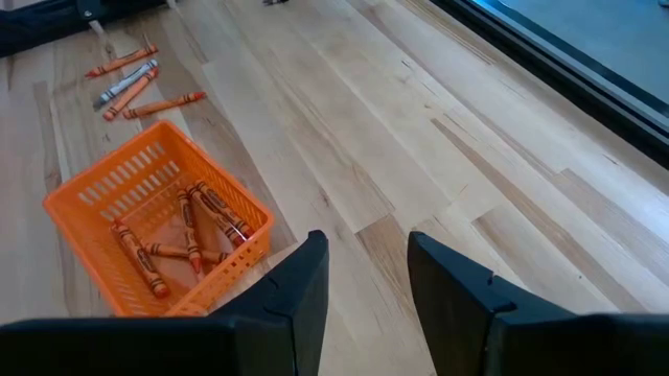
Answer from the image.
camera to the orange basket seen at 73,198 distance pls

About 269 mm.

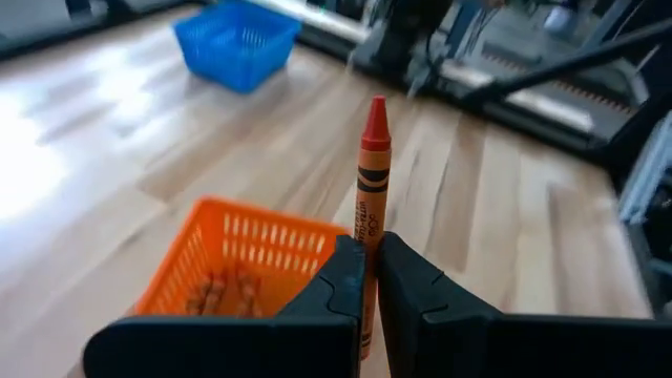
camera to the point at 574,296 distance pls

About 324 mm.

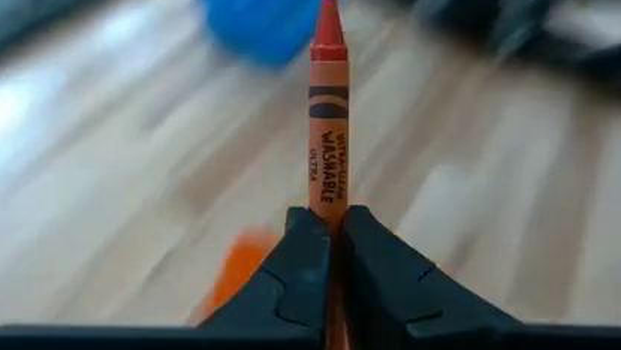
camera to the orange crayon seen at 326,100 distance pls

About 95 mm.

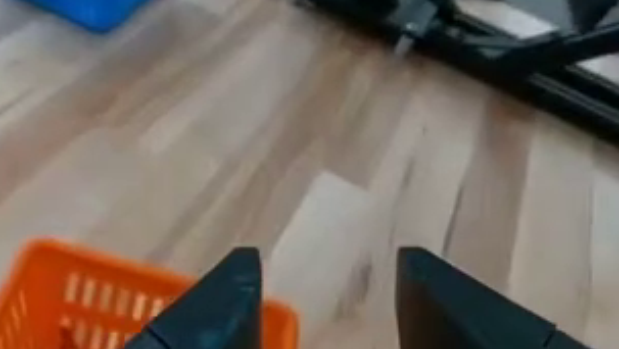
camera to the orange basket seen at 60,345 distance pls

About 273 mm.

